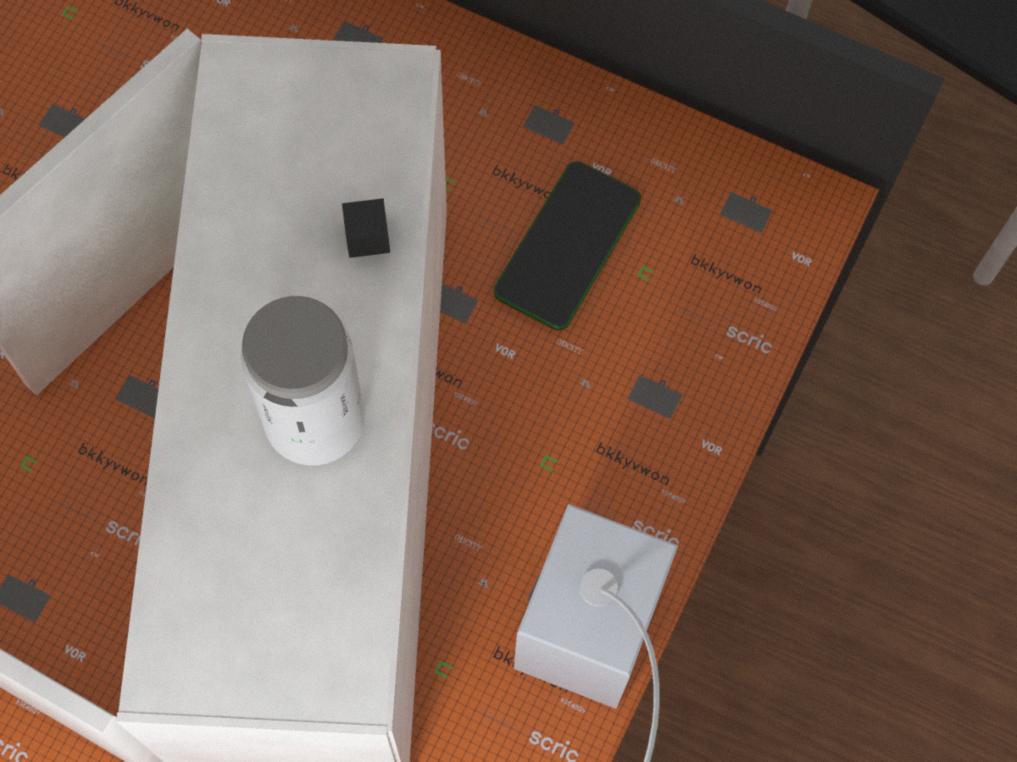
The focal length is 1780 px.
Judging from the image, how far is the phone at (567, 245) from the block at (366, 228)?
0.36 m
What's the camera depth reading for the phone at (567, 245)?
1.59 m
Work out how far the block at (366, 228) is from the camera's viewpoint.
1.26 m
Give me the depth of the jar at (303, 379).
1.09 m
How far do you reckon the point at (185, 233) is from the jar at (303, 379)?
0.25 m
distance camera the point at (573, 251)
1.58 m
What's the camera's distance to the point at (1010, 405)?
2.44 m
